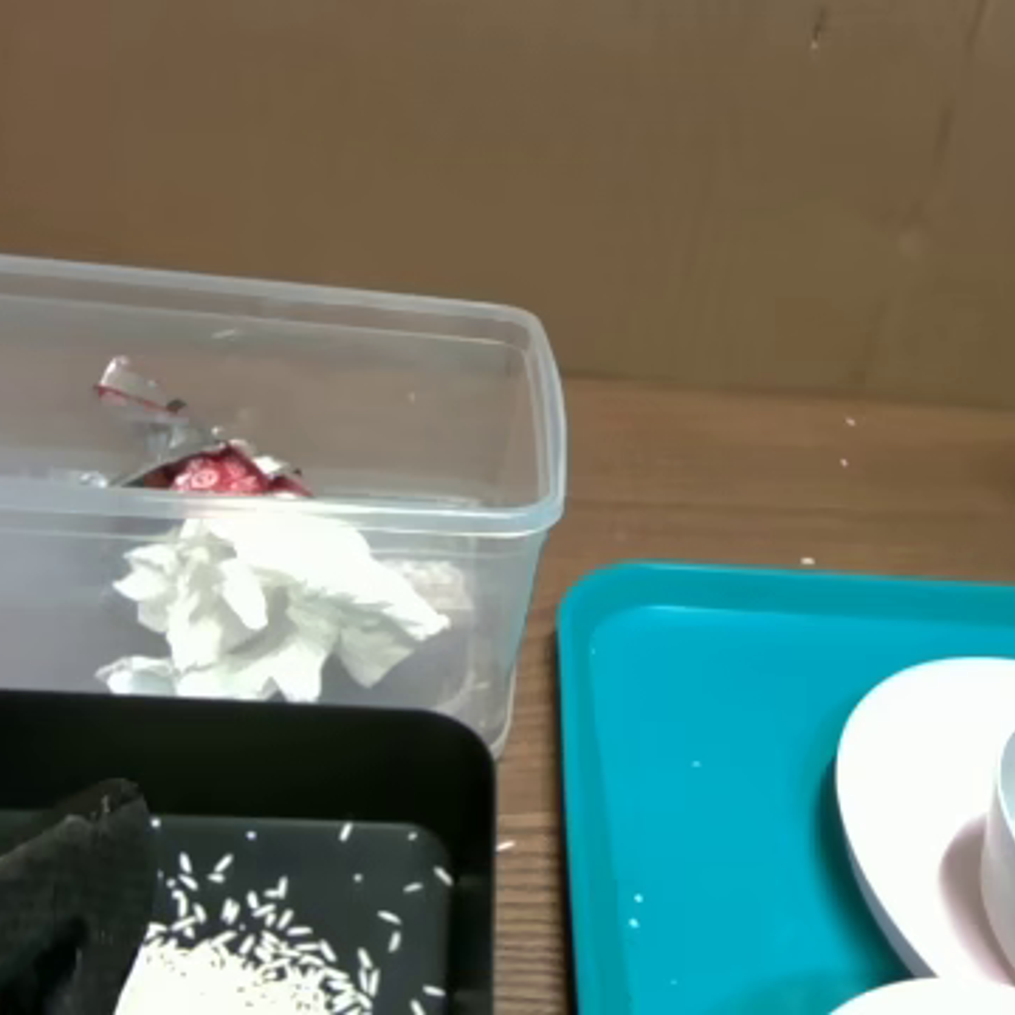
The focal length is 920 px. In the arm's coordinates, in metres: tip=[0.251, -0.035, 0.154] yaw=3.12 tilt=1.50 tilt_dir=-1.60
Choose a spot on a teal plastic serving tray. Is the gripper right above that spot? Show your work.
Teal plastic serving tray: pixel (723, 661)
Spot straight below the gripper: below the picture
Offset right in the picture ≈ 0.076 m
Offset up in the picture ≈ 0.234 m
Picture right, in the arm's axes = (cos(yaw), sin(yaw)) = (cos(3.12), sin(3.12)) = (-1.000, 0.022)
Picture up, in the arm's axes = (-sin(yaw), cos(yaw)) = (-0.022, -1.000)
Move = offset right · picture right + offset up · picture up = 0.076 · (-1.000, 0.022) + 0.234 · (-0.022, -1.000) = (-0.081, -0.232) m
Target = tip + move = (0.251, -0.035) + (-0.081, -0.232) = (0.170, -0.267) m
Length of the move = √((-0.081)² + (-0.232)²) = 0.246 m
Lined up (within 0.02 m)? 0.246 ≥ 0.02, so no
